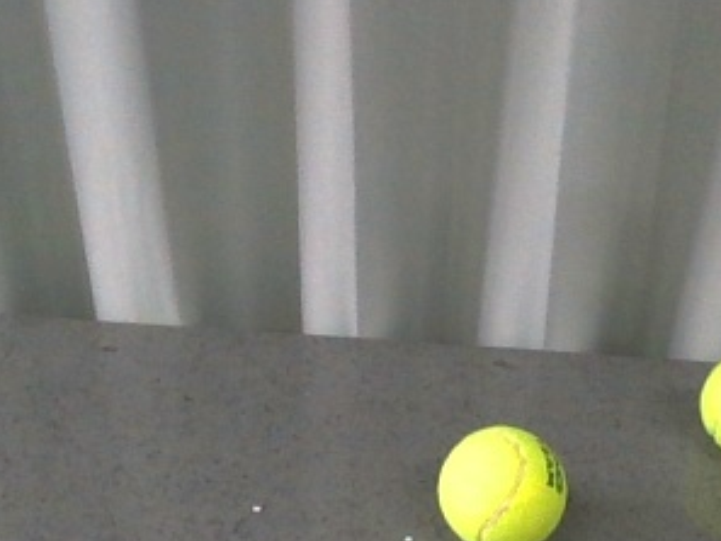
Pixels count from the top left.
The spot at column 115, row 275 or the spot at column 549, row 52, which one's closer?

The spot at column 549, row 52.

Checking: how far is the spot at column 280, row 442 from my camera right now, in cm? Round it. Say it as you would aloud.

Fifty-nine centimetres.

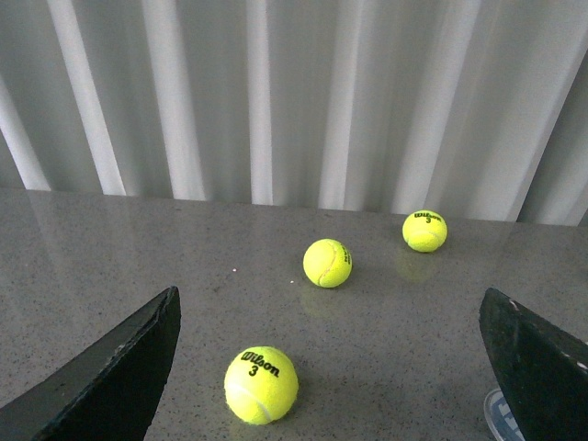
The spot at column 193, row 370 or the spot at column 153, row 271, which one's closer?

The spot at column 193, row 370.

Checking: how far is the spot at column 561, row 353 from my camera right now, in cm? Round it. Say it as you would aloud.

Seven centimetres.

